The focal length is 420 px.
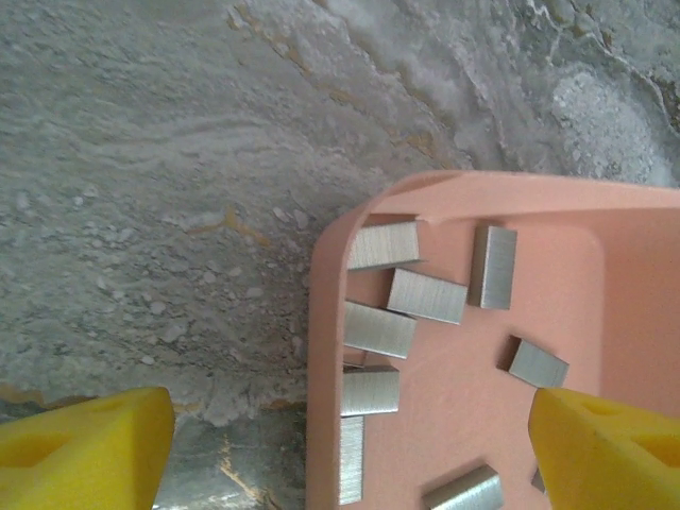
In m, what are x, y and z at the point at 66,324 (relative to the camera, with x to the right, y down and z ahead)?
(-0.067, 0.016, 0.098)

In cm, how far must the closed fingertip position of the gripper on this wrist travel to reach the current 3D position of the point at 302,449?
3.8

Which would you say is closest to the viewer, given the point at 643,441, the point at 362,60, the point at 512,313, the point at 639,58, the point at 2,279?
the point at 643,441

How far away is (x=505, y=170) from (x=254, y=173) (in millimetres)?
85

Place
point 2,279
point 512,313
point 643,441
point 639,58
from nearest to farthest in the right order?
1. point 643,441
2. point 2,279
3. point 512,313
4. point 639,58

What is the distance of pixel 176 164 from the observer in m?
0.105

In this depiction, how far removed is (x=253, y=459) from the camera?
0.116m

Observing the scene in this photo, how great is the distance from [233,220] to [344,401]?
59 millimetres

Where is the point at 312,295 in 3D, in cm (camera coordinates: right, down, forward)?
(-0.8, 1.1, 10.9)

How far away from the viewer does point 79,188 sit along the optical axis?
98mm

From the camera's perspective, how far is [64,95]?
9.6 centimetres

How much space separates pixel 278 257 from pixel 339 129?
0.041m

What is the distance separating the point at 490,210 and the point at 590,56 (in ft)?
0.266

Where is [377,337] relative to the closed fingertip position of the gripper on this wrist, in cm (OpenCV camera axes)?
(0.8, -1.1, 2.9)

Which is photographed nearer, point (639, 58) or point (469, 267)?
point (469, 267)

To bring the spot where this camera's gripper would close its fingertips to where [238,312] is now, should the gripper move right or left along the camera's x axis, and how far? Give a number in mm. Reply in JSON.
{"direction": "left", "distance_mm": 30}

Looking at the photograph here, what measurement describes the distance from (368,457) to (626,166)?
147mm

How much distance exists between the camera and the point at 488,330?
139mm

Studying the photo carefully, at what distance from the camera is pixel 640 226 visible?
13.7 centimetres

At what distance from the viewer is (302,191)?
0.117m

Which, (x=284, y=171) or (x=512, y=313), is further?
(x=512, y=313)

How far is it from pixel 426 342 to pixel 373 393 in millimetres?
24

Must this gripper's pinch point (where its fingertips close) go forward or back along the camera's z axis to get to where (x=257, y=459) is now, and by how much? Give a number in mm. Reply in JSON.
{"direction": "forward", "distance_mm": 24}

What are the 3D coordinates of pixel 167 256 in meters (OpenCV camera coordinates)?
(-0.045, 0.000, 0.106)

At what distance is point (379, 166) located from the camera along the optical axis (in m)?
0.125

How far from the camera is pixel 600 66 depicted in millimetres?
155
